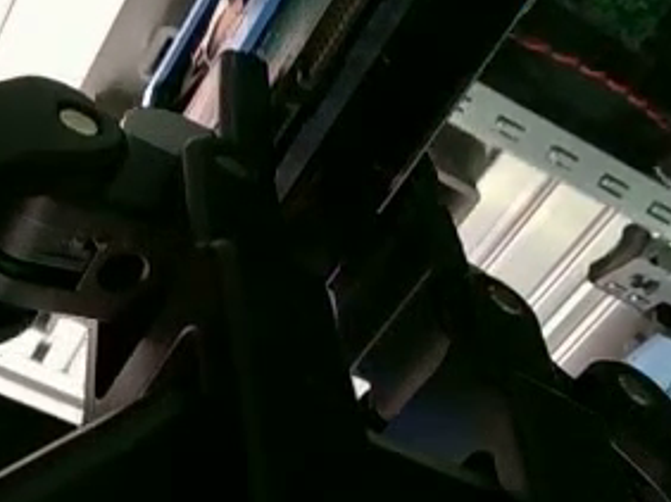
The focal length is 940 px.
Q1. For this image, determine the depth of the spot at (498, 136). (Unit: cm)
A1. Roughly 32 cm.

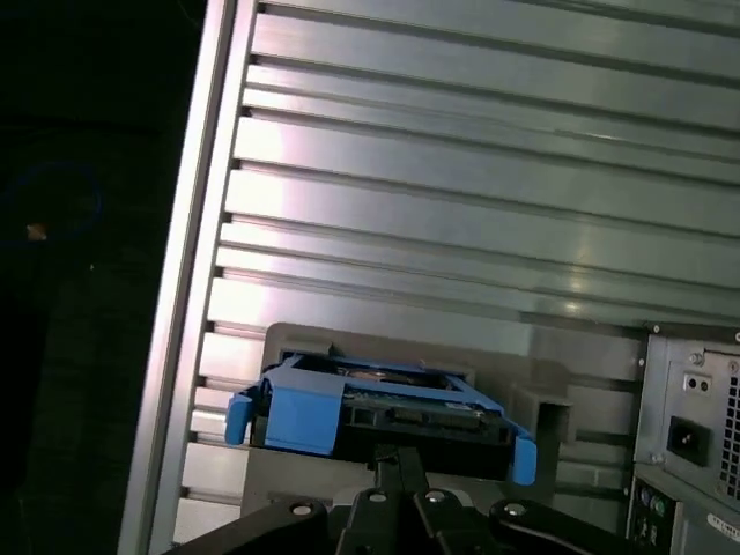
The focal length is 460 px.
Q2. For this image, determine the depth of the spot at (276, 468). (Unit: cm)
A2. Roughly 32 cm.

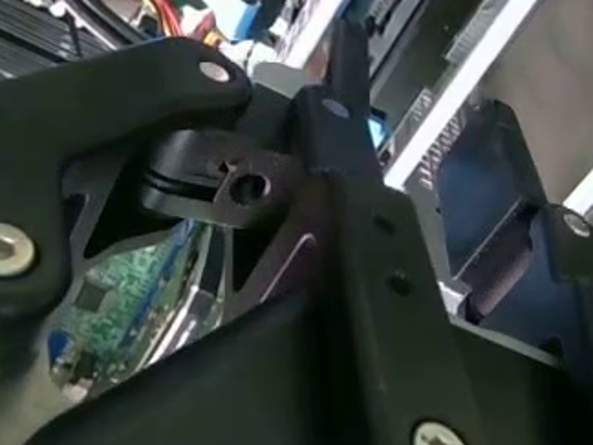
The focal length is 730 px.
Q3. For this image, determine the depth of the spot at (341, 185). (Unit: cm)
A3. Roughly 9 cm.

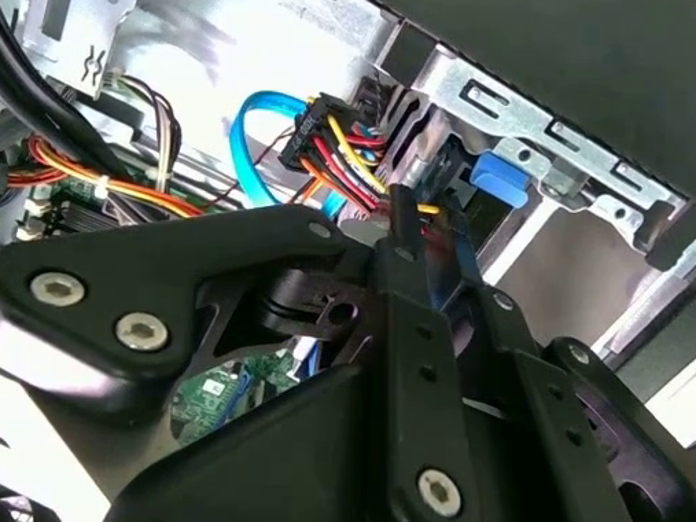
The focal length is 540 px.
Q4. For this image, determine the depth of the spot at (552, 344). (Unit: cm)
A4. Roughly 12 cm.

